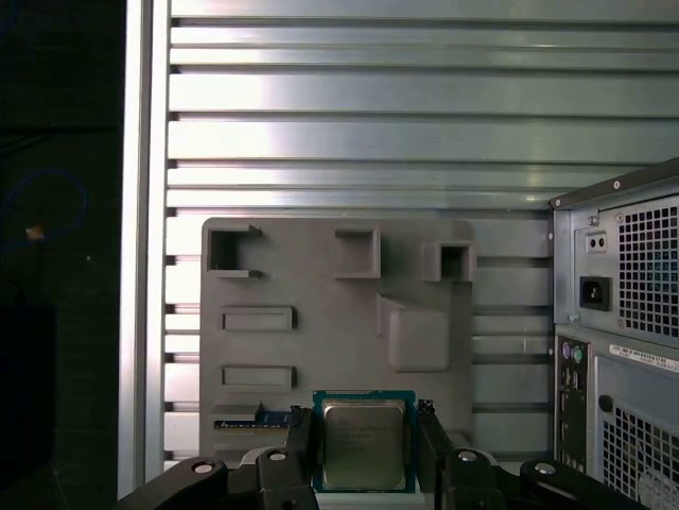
1. Estimate the distance from the camera to the cpu @ (363,444). In millimeters, please.
About 145mm.
2. Estimate the camera's range to the grey tray @ (319,281). In millimeters, please.
About 337mm.
3. Please report the distance between the lens and pixel (483,474). In millimeters, please.
About 94mm.
4. In this picture, how far from the camera is pixel (403,490) (millimeters)?
About 146mm.
5. Could you work out the distance between pixel (255,226) and the grey tray @ (319,281) (millimeters)?
About 68mm.
6. How far does pixel (424,97) lie from the point of view of this shot (millimeters)?
About 348mm.
7. how far away is the cpu @ (363,444) from pixel (403,490)
In millimeters, please.
About 22mm.
8. Calculate the distance from pixel (483,474) to pixel (440,292). In millimeters, please.
About 250mm.
